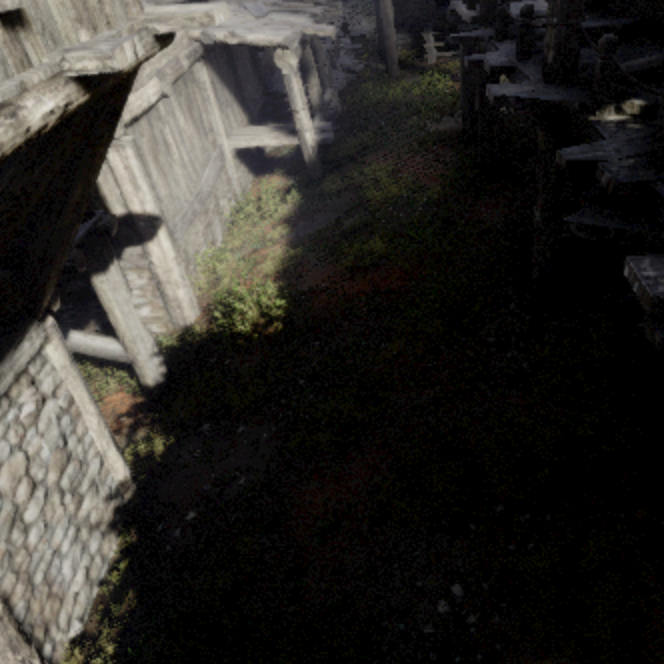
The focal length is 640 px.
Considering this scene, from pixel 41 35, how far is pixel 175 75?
33.1 ft

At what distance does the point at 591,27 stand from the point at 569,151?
4.47 m

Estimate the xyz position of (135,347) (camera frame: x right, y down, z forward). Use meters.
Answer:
(-2.93, 0.11, 10.50)

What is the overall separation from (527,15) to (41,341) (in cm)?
718

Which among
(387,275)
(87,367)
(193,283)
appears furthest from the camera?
(193,283)

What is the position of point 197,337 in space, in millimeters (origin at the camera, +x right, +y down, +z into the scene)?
(-2295, -29, 11906)

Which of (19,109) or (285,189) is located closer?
(19,109)

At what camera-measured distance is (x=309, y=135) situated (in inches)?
617

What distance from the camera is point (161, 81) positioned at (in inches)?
500

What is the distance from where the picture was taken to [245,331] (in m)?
11.1

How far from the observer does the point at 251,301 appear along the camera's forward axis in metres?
11.8

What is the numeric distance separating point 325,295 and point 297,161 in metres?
7.91

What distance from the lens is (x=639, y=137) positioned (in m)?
5.47

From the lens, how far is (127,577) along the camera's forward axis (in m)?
8.30

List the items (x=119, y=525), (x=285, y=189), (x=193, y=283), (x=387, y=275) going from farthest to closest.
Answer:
(x=285, y=189) > (x=193, y=283) > (x=387, y=275) > (x=119, y=525)

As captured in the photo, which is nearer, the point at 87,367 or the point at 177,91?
the point at 87,367

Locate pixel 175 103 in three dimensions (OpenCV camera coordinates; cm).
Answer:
(-326, -491, 1348)

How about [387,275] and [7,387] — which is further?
[387,275]

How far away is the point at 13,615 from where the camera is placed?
22.3 feet

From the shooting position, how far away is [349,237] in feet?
43.4

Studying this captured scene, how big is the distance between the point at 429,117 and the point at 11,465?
14120 millimetres

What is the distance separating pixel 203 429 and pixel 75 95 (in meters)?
6.42

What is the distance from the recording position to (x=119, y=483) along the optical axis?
8.88 meters
